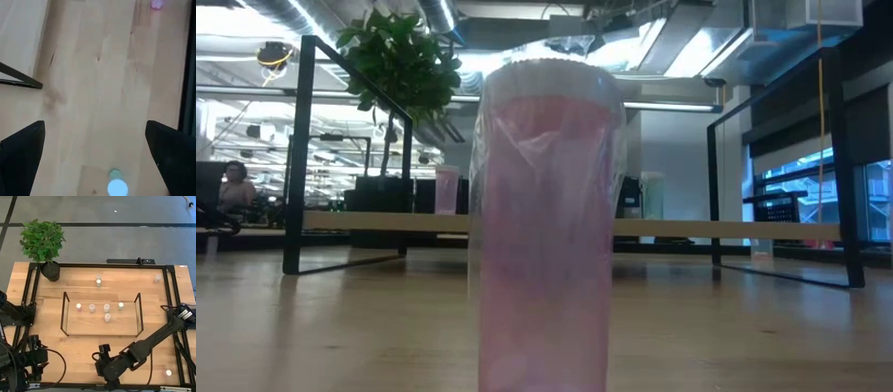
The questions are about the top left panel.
Query: Quick check: fingertips to the green bottle at (116, 184), along the approach axis, how far, in millimeters? Digits only.
Result: 81
Query: Which way is the green bottle at (116, 184), left or right of the gripper jaws?
Result: right
